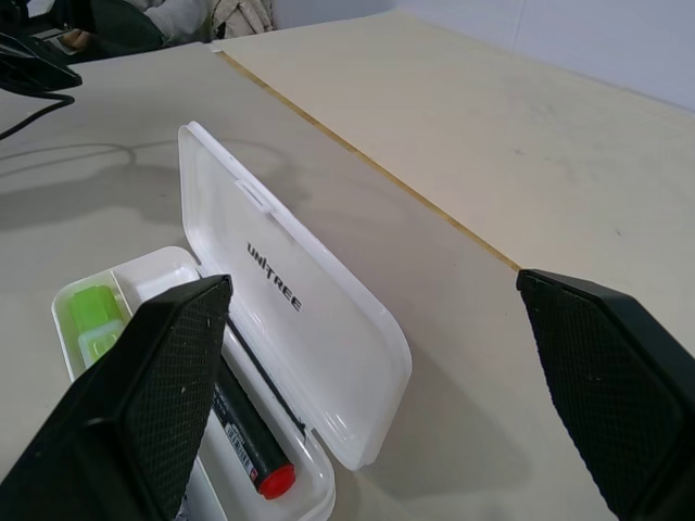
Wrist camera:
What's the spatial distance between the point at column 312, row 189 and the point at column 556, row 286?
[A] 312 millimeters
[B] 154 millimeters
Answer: [A] 312 millimeters
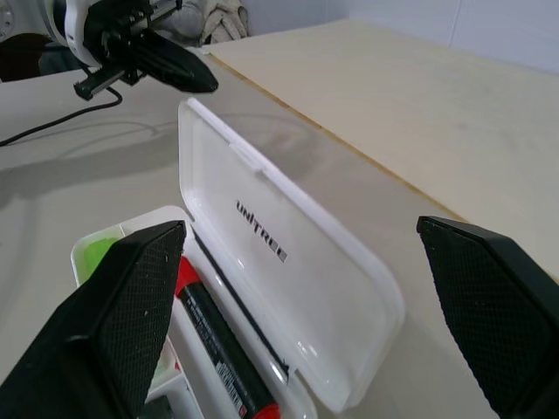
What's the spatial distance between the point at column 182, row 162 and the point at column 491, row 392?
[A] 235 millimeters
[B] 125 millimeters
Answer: [A] 235 millimeters
